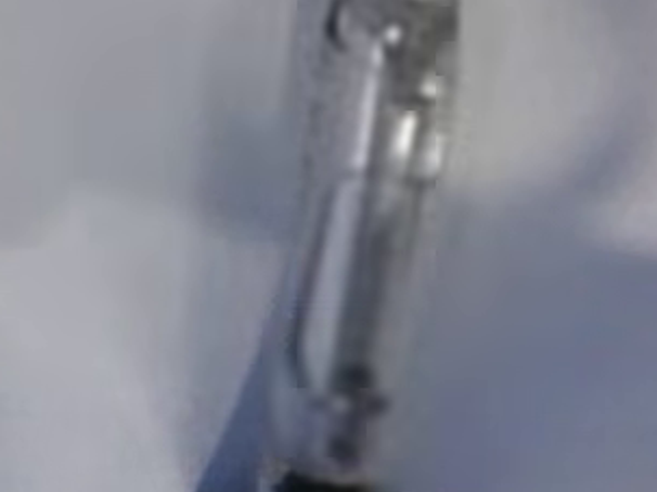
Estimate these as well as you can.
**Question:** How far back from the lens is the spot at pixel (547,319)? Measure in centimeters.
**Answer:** Measured from the camera, the spot at pixel (547,319) is 10.8 cm away.

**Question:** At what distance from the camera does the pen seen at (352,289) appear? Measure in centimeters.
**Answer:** The depth of the pen seen at (352,289) is 10.3 cm.

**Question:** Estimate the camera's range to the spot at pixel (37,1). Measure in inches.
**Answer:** The camera is separated from the spot at pixel (37,1) by 3.9 in.

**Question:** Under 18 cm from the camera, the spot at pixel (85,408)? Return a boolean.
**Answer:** true

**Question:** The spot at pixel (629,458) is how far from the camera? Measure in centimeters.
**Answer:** Measured from the camera, the spot at pixel (629,458) is 11.3 cm away.

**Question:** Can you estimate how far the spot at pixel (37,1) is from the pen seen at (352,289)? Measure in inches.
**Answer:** The vector from the pen seen at (352,289) to the spot at pixel (37,1) has a length of 1.6 in.

